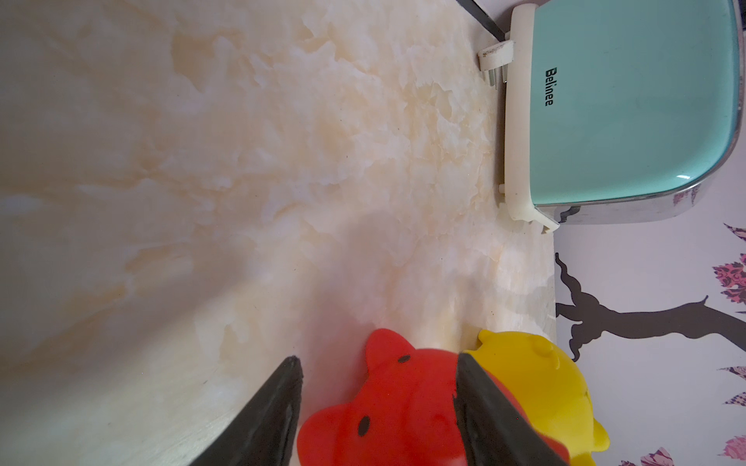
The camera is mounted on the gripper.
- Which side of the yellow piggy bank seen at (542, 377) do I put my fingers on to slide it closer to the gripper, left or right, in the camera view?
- right
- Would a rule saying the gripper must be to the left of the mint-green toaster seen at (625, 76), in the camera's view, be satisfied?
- yes
